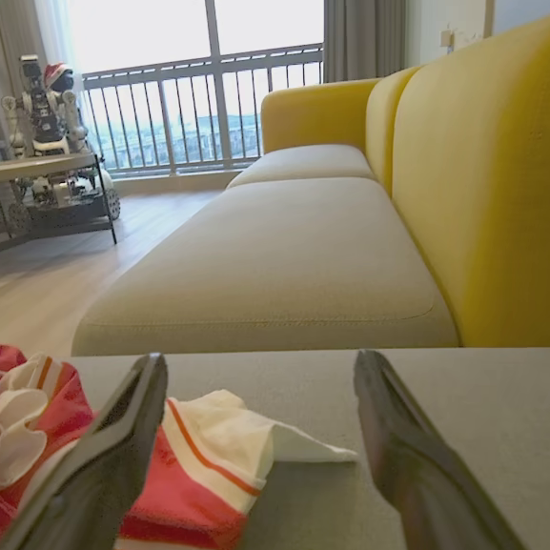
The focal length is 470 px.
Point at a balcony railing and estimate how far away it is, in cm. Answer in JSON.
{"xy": [170, 112], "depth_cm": 329.8}
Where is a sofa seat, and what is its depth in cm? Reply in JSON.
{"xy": [288, 272], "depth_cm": 71.9}
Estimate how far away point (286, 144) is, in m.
2.435
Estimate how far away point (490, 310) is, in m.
0.529
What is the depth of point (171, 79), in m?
3.220
